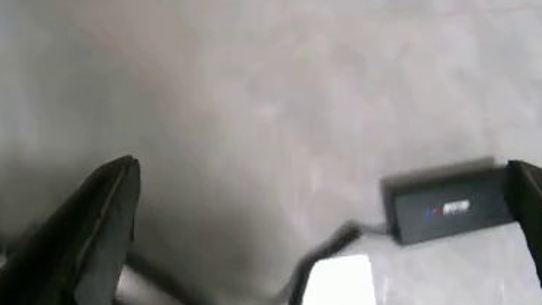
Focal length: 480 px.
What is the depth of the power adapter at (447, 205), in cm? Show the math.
True size ≈ 10.9 cm
Opposite edges: (441, 169), (453, 234)
Size in pixels = √((453 − 441)² + (234 − 169)²) = 66 px
Distance = focal length × true size ÷ size in pixels = 480 × 10.9 ÷ 66 = 79.3 cm
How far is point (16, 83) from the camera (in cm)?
75.3
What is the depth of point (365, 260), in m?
0.785
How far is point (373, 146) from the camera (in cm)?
78.0
